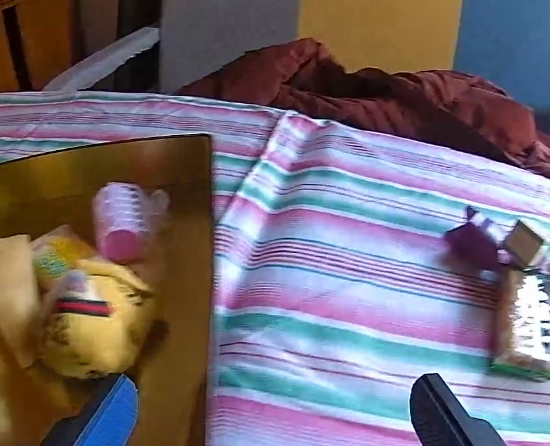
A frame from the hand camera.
Who is nearer to the camera, the point at [154, 343] or the tray at pixel [190, 266]?

The point at [154, 343] is the nearer one.

Give an estimate of the distance between the snack bar at pixel [527, 325] and the tray at pixel [190, 266].

They're about 25.1 cm apart.

At what distance from the camera does the snack bar at pixel [527, 325] appear?

About 23.8 cm.

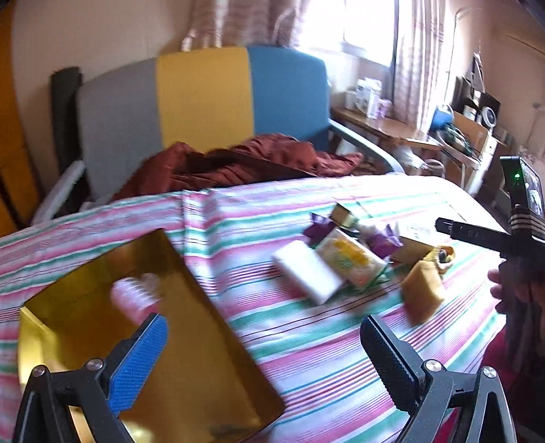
Who is nearer to the camera, the point at [78, 194] or the gold tin at pixel [204, 356]?

The gold tin at pixel [204, 356] is the nearer one.

Give an estimate of the distance between the pink roll at pixel [131, 295] and the gold tin at pixel [204, 356].

They're about 11.4 cm apart.

At what distance from the camera does the point at [277, 112] appear?

About 92.6 cm.

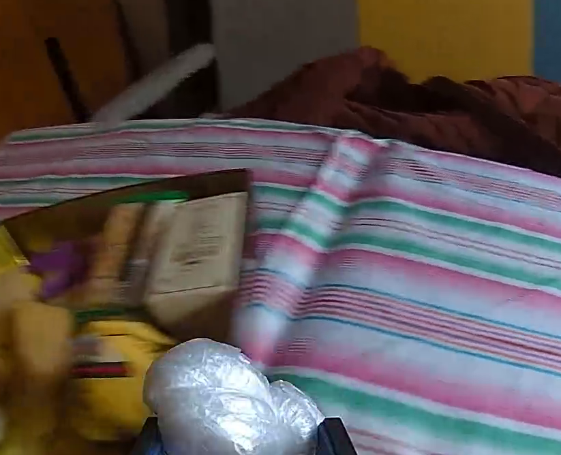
Who is nearer to the camera, the point at [24, 327] or the plastic-wrapped ball at pixel [234, 430]?

The plastic-wrapped ball at pixel [234, 430] is the nearer one.

Give an estimate of the distance between the point at [95, 214] and the point at [275, 323].

They're about 20.2 cm apart.

At what distance from the camera does the point at [422, 54] appear?

About 82.6 cm.

